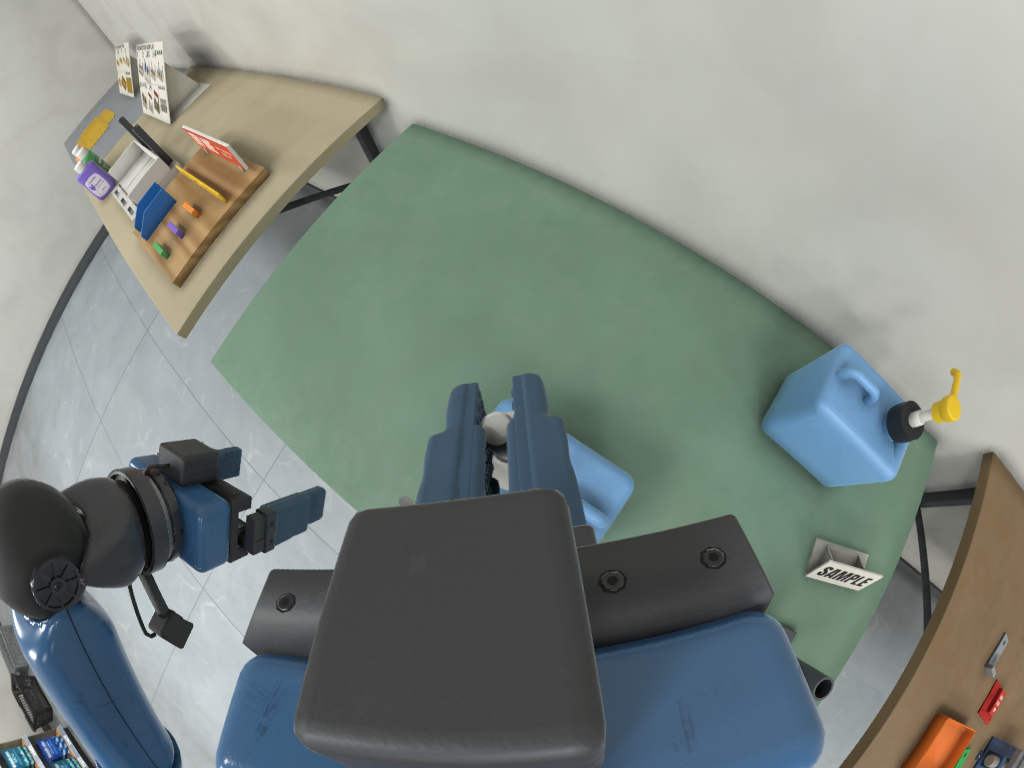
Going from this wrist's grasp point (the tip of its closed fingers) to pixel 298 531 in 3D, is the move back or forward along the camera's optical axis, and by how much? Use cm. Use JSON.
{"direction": "forward", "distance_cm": 12.8}

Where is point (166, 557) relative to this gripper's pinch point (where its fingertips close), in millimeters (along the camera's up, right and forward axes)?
(-96, -206, 23)

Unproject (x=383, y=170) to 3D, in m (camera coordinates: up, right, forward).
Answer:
(0.434, -0.261, 0.759)

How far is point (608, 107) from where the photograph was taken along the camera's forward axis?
0.49 meters

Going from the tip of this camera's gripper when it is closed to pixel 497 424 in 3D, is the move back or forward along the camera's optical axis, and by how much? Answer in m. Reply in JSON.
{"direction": "back", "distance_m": 0.027}

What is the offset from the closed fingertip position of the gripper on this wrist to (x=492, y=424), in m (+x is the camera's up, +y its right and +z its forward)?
(-0.003, -0.002, -0.027)

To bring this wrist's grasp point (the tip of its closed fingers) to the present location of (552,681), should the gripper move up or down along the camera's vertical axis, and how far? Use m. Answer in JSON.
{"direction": "down", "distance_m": 0.017}

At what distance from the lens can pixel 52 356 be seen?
5.727 ft

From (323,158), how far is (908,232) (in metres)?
1.00

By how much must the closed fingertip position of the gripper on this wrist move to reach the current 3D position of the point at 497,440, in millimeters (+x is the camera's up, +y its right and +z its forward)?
(-8, -1, -28)

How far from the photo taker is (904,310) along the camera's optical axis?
41.0 cm

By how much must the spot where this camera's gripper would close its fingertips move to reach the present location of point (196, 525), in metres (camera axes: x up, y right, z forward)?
(-0.076, -0.188, 0.039)

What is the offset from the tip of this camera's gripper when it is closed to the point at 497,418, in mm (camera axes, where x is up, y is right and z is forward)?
(-1, -1, -27)

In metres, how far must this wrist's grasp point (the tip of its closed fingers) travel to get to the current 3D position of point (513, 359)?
0.47

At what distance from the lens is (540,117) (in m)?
0.59

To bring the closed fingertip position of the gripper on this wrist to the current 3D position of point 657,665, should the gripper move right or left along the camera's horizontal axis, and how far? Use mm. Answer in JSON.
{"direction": "right", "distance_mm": 24}

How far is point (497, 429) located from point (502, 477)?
2.38 inches

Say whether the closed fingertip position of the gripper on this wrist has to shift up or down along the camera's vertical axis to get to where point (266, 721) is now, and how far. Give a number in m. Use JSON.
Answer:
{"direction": "down", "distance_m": 0.043}

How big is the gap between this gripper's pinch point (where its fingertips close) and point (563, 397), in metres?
0.46
